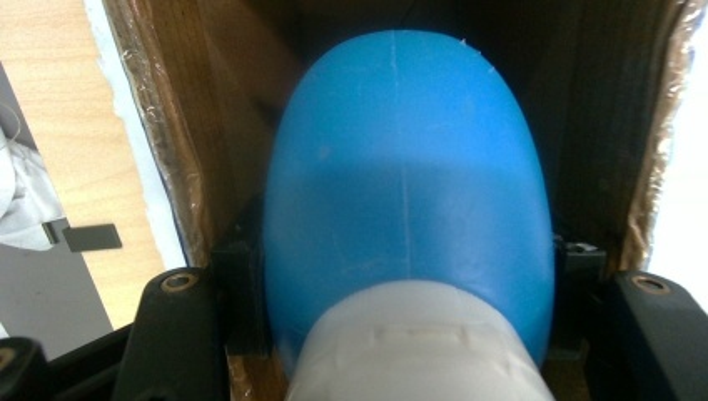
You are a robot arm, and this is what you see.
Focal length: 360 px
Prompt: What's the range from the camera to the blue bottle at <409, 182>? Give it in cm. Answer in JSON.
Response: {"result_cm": 6.7}

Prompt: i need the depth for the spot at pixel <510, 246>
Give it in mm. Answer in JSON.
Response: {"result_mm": 69}

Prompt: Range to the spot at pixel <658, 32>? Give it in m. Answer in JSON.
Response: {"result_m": 0.063}

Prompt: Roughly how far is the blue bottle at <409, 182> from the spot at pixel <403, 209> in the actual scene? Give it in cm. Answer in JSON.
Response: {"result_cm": 0.5}

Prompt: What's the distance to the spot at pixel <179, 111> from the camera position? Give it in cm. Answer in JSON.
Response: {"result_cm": 7.3}

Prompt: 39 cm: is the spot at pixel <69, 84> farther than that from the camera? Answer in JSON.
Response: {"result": false}

